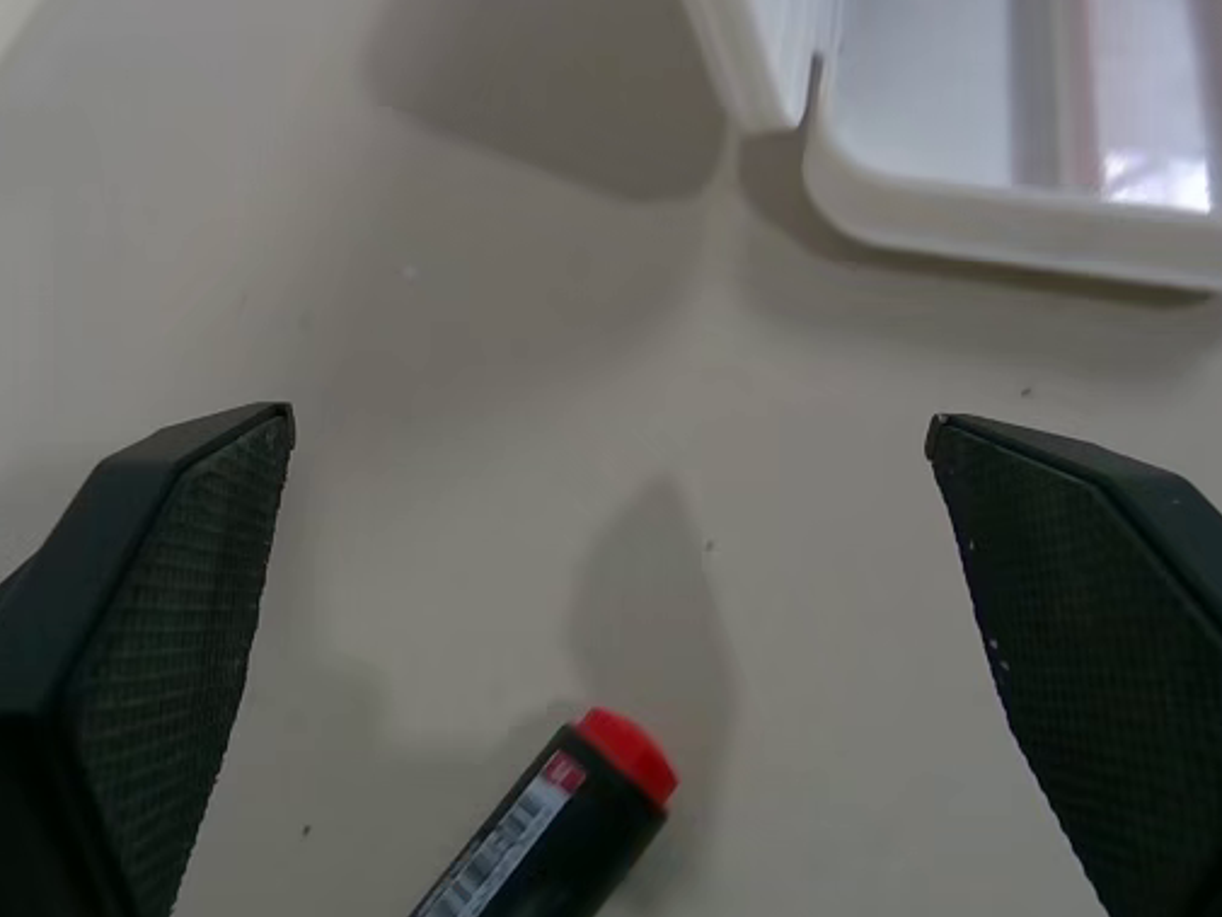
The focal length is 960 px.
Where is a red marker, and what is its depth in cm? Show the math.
Location: (543, 864)
Endpoints: (485, 823), (596, 912)
Size in the image = sqrt((596 - 485)**2 + (912 - 823)**2) = 142 px
True size ~ 1.9 cm
Depth = focal length * true size / size in the image = 960 * 1.9 / 142 = 12.8 cm
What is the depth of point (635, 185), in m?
0.204
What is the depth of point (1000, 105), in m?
0.197
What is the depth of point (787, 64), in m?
0.154
